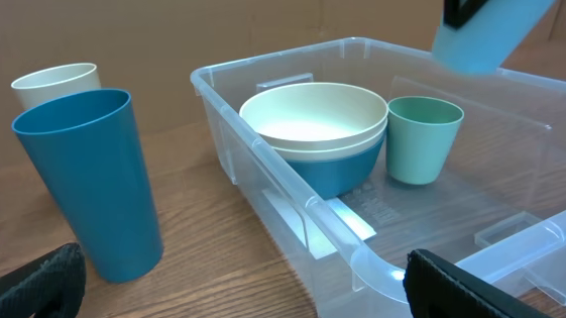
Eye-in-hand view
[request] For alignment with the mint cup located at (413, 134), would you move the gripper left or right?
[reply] right
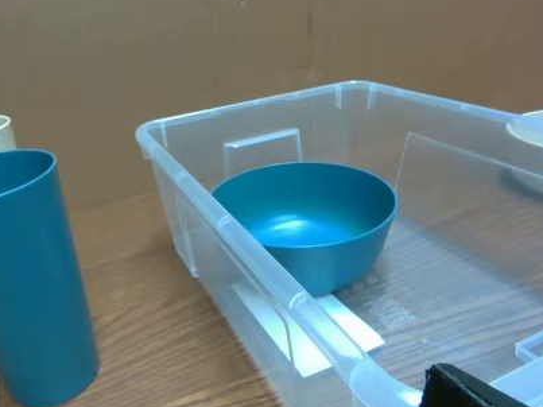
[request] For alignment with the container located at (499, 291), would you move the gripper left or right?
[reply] right
